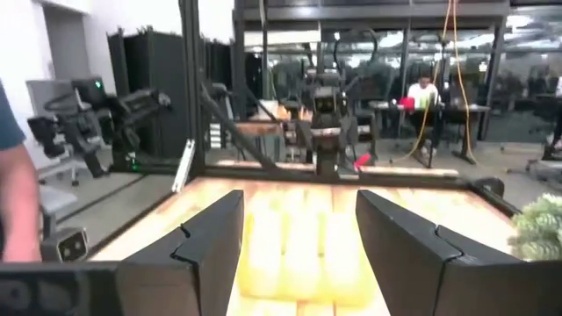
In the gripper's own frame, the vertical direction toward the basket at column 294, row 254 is down.
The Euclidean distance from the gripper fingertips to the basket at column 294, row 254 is 24.9 cm.
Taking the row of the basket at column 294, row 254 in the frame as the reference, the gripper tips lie above it.
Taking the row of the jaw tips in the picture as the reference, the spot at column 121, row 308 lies below it.
